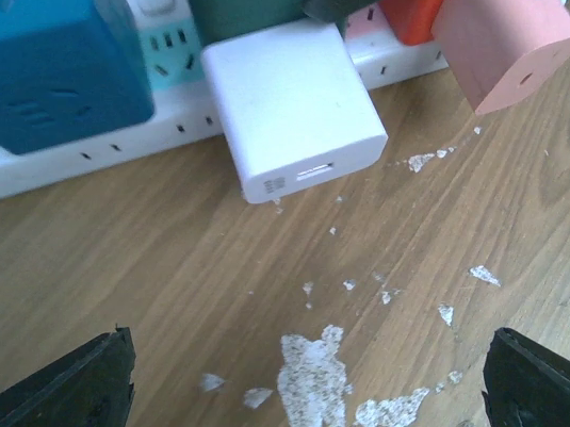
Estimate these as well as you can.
how far to strafe and how far to raise or lower to aim at the pink block at pixel (507, 38)
=> Right: 6.7 cm and up: 6.3 cm.
Identify whether the end effector should move up or down in the wrist image to point at the white charger at pixel (294, 108).
=> Up.
Along the approach vector, what's the offset from the TCP to the pink block at pixel (507, 38)?
=> 7.8 cm.
What lateral offset separates the white charger at pixel (294, 108) from the gripper's fingertips?
=> Left: 0.3 cm.
